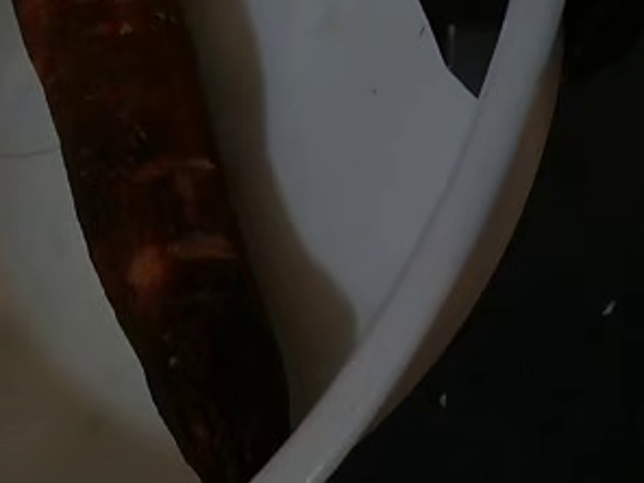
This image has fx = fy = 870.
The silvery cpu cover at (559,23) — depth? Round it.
No silvery cpu cover visible
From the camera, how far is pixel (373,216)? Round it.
About 12 cm
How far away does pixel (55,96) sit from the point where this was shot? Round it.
About 14 cm
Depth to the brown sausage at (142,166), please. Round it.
About 13 cm
